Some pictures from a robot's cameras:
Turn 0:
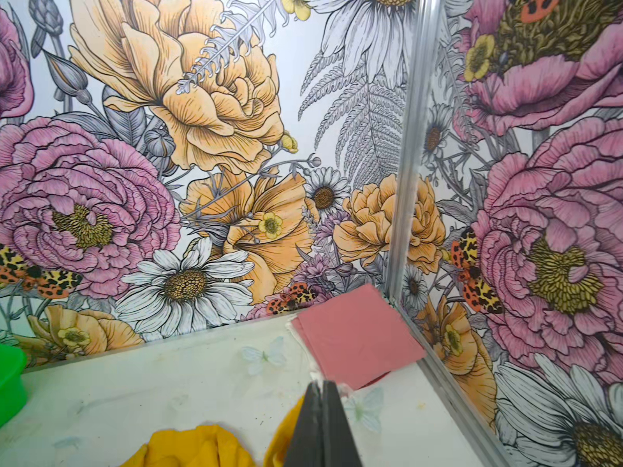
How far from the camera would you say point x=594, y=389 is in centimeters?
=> 31.4 centimeters
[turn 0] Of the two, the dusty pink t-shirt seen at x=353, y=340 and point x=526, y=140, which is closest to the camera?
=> point x=526, y=140
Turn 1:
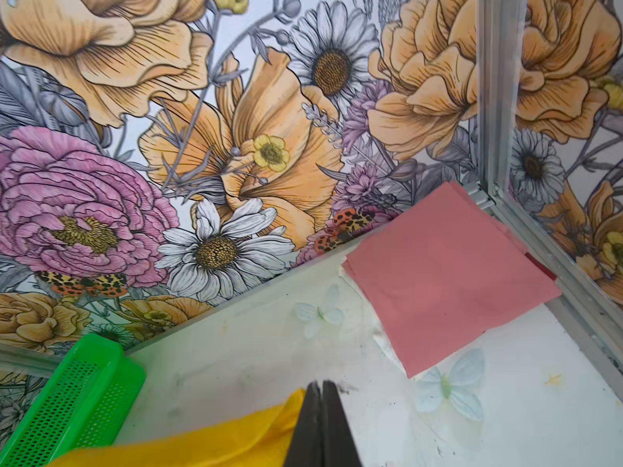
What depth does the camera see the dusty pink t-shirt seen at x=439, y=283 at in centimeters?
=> 38.5 centimeters
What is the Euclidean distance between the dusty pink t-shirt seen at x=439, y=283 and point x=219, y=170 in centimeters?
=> 39.2 centimeters
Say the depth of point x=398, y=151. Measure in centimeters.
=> 46.7 centimeters
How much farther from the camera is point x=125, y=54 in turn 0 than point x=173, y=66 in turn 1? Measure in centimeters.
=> 12.1 centimeters
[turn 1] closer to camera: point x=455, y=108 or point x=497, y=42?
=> point x=497, y=42
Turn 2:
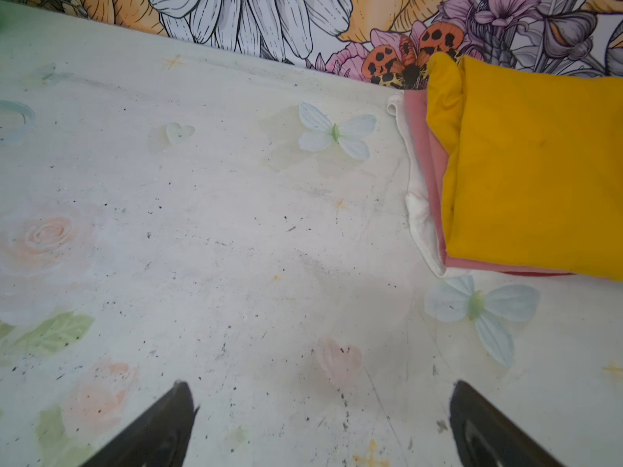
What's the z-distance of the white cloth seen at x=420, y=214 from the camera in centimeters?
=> 26.6 centimeters
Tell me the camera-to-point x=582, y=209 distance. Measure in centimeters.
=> 19.7 centimeters
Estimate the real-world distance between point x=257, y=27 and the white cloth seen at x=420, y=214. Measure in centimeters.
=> 35.8 centimeters
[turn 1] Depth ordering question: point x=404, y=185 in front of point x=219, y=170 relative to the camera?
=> no
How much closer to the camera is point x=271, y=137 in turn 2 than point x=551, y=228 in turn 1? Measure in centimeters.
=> 9.4 centimeters
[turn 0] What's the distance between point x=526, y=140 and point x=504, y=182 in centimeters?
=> 6.2 centimeters
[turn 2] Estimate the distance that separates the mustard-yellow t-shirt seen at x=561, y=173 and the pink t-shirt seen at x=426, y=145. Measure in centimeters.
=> 12.4 centimeters
